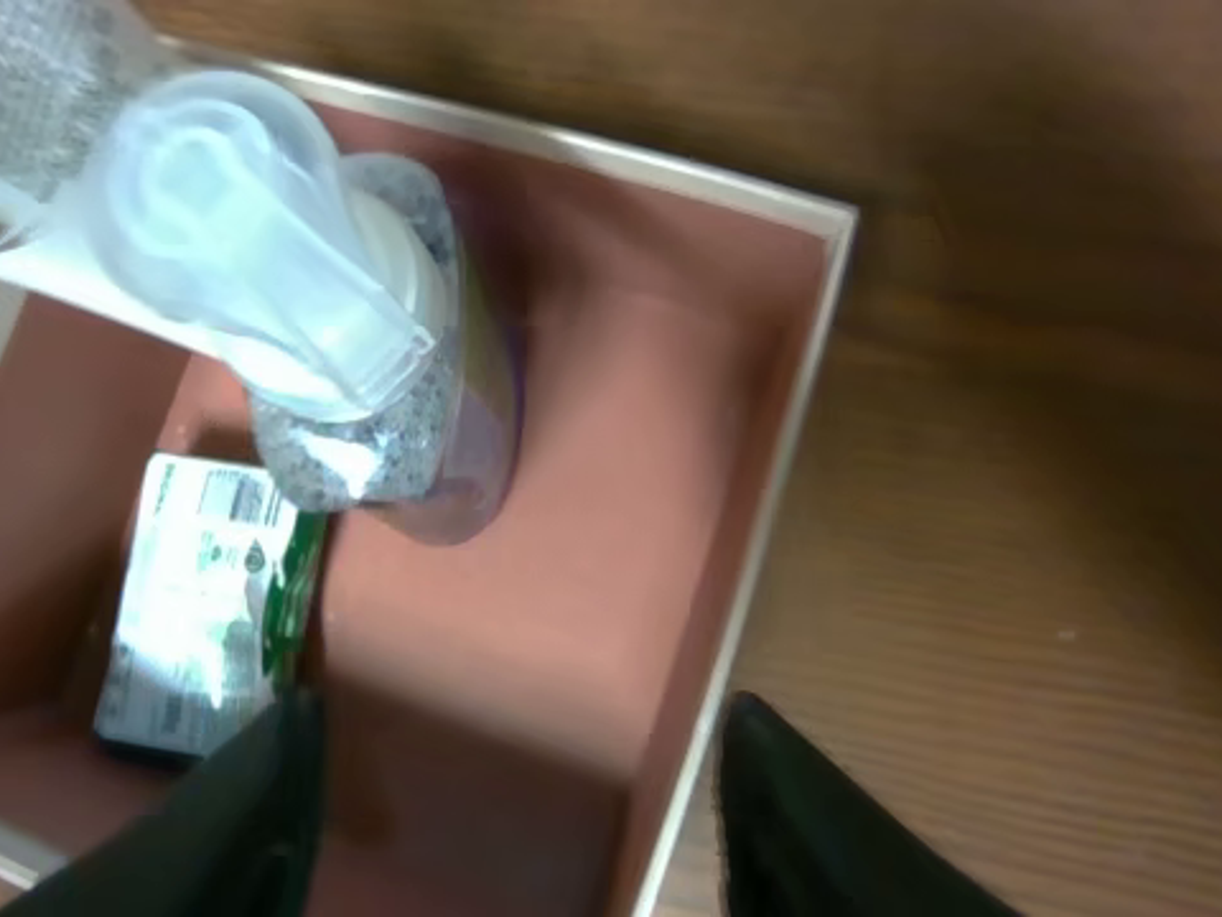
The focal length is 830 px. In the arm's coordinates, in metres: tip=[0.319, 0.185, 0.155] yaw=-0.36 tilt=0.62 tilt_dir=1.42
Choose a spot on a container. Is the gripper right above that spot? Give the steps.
Container: at (530, 648)
Going straight down, the gripper lands at: (598, 663)
Offset right in the picture: about -0.021 m
Offset up in the picture: about 0.004 m
Picture right, in the arm's axes = (cos(yaw), sin(yaw)) = (cos(-0.36), sin(-0.36)) = (0.936, -0.352)
Picture up, in the arm's axes = (-sin(yaw), cos(yaw)) = (0.352, 0.936)
Move = offset right * picture right + offset up * picture up = -0.021 * (0.936, -0.352) + 0.004 * (0.352, 0.936) = (-0.018, 0.011) m
Target = tip + move = (0.319, 0.185) + (-0.018, 0.011) = (0.301, 0.196) m
Length of the move = sqrt((-0.018)^2 + 0.011^2) = 0.021 m
Lined up (within 0.02 m)? 0.021 >= 0.02, so no
